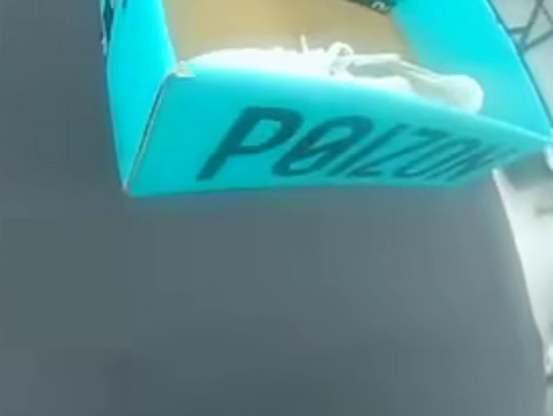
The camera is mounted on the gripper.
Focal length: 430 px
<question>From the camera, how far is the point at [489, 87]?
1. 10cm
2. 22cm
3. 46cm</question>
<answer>3</answer>
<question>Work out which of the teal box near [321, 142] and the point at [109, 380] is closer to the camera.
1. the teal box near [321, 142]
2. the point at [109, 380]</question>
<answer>2</answer>
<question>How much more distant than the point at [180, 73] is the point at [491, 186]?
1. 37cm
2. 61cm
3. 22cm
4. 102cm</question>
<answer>1</answer>
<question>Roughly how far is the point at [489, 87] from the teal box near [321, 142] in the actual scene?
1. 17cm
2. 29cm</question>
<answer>2</answer>
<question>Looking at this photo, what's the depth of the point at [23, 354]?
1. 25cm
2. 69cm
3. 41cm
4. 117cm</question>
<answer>1</answer>
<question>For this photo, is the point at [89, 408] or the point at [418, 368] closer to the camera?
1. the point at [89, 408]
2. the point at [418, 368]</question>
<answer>1</answer>
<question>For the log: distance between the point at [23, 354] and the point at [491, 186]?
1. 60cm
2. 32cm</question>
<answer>1</answer>
